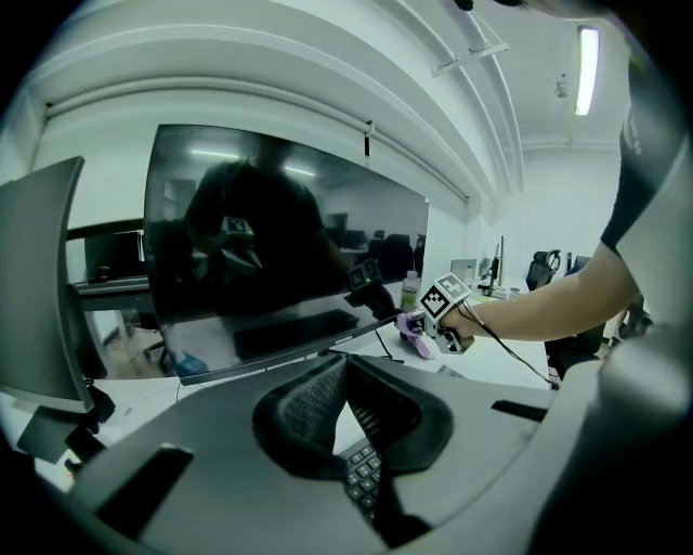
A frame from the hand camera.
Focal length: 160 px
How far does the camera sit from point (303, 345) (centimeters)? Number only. 29.3
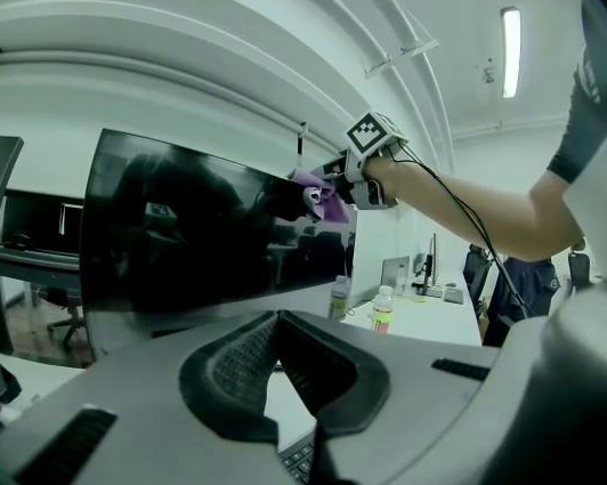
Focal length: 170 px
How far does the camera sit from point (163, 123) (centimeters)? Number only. 44.5
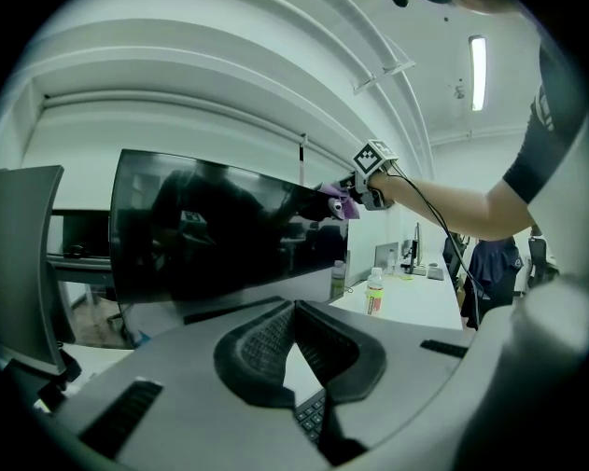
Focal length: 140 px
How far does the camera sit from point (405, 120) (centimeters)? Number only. 119.1
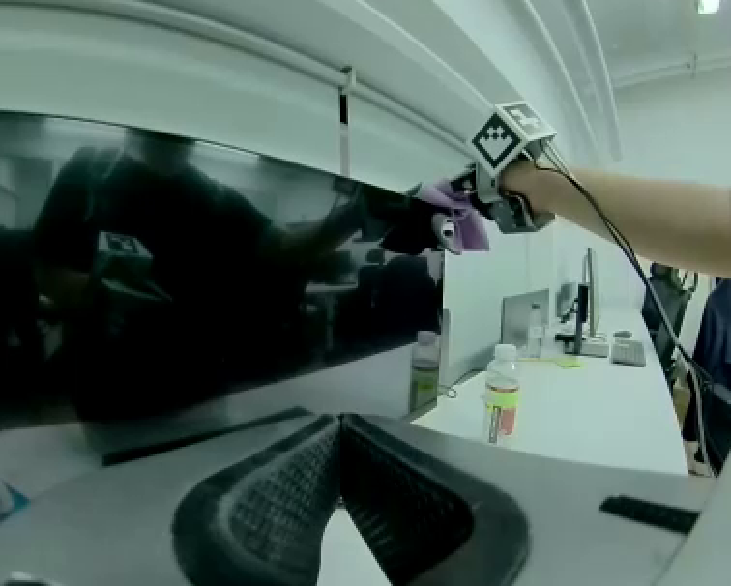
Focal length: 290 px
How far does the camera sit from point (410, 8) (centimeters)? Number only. 74.3
